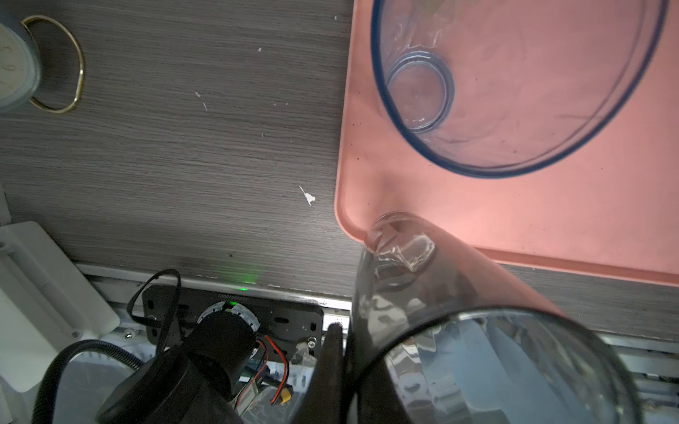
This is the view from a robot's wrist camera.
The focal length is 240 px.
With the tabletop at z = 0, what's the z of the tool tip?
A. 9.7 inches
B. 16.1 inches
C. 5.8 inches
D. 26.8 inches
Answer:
C. 5.8 inches
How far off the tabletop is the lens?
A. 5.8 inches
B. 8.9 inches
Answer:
B. 8.9 inches
